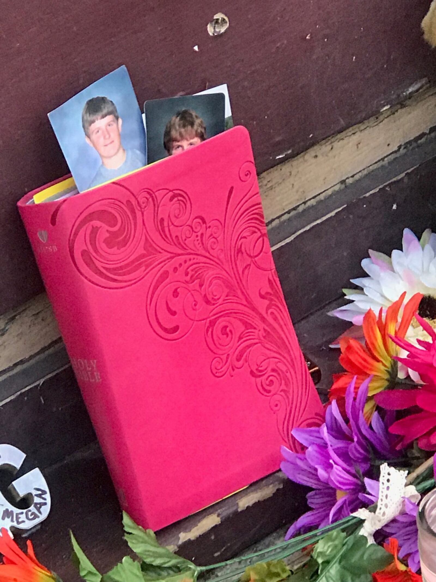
Q: Please report the distance between the lens and the pink bible.
A: 24.5 inches
B: 50.6 inches
C: 104.4 inches
A: A
Q: How far are the school photo of boy in blue shirt located at 107,141 and the pink bible located at 178,327 from each other?
A: 11.0 inches
B: 5.2 inches
A: B
Q: For the pink bible, is its width over 3 inches?
A: No
B: Yes
A: B
Q: Determine the length of the purple artificial flower located at 337,461.
A: 4.6 inches
B: 2.2 inches
A: A
